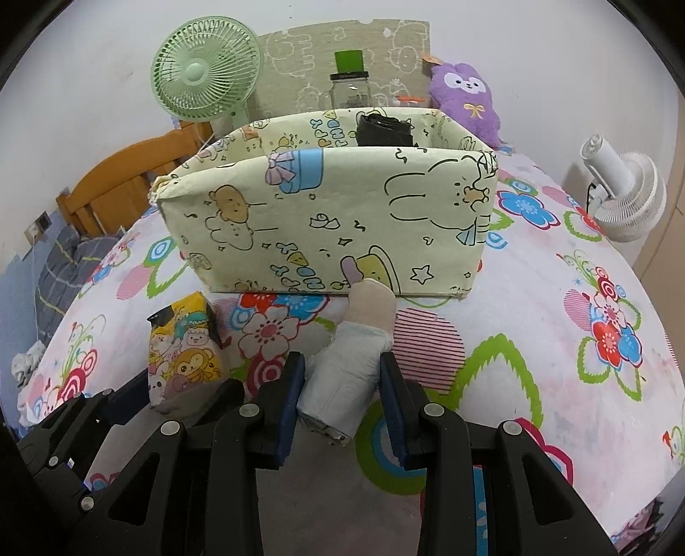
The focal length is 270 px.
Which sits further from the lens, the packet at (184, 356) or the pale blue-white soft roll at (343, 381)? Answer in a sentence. Out of the pale blue-white soft roll at (343, 381) and the packet at (184, 356), the one further from the camera is the packet.
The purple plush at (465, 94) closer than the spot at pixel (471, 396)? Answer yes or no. No.
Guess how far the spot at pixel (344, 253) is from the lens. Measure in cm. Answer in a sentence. The camera's distance to the spot at pixel (344, 253) comes out to 14.5 cm.
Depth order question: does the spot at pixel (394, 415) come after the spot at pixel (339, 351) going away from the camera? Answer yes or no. No.
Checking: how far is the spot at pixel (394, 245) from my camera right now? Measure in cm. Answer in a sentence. The range from the camera to the spot at pixel (394, 245) is 13.6 cm.
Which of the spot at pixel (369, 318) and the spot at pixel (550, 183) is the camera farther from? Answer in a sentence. Between the spot at pixel (369, 318) and the spot at pixel (550, 183), the one lying at greater depth is the spot at pixel (550, 183).
